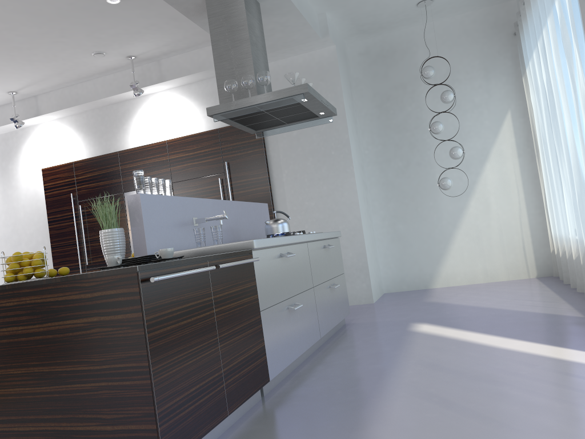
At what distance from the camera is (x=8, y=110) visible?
7.55 meters

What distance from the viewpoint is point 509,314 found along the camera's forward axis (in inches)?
169

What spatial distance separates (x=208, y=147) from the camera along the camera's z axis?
675 cm

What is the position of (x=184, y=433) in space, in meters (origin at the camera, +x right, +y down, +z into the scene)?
(-0.43, 0.86, 2.03)

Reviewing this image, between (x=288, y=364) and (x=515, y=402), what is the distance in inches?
54.7

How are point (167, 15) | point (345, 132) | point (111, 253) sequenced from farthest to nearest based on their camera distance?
point (345, 132), point (167, 15), point (111, 253)

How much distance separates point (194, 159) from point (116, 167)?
125cm

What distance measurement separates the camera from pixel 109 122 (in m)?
7.33

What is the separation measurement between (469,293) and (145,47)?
489 cm

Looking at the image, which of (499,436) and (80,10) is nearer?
(499,436)

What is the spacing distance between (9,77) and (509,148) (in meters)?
6.49

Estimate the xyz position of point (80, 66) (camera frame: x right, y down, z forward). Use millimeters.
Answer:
(-2745, -1977, 6553)

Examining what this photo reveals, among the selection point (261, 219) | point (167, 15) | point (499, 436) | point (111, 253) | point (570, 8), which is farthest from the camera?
point (167, 15)

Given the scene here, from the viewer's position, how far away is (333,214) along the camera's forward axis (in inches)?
247

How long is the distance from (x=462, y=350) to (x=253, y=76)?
8.93ft

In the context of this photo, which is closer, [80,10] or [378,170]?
[80,10]

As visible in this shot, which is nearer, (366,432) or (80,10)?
(366,432)

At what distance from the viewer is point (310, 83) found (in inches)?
181

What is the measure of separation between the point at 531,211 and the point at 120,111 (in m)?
5.72

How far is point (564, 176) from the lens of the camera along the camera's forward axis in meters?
4.77

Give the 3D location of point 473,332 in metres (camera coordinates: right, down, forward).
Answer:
(1.36, 0.85, 3.82)

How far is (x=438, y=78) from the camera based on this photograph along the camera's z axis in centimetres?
670

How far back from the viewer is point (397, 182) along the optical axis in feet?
22.6
